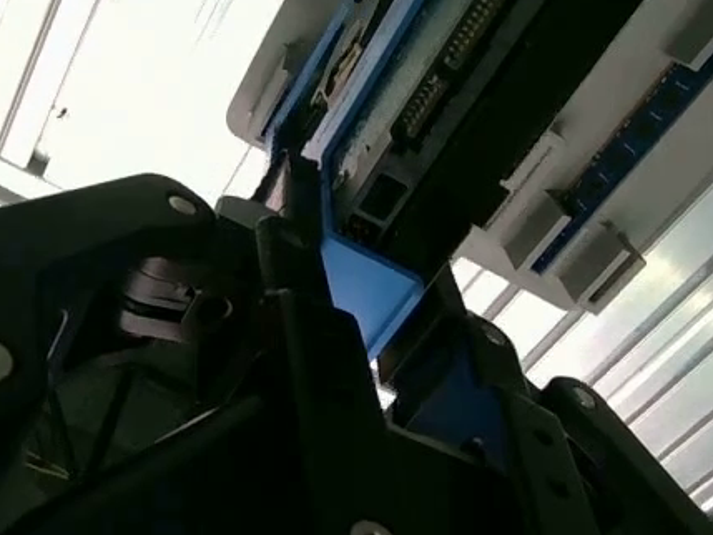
| farthest of the disk @ x=497, y=20 and point x=157, y=152 | point x=157, y=152 |
| point x=442, y=288 distance from lens | 142 mm |
| distant one of point x=486, y=402, point x=620, y=343 | point x=620, y=343 |
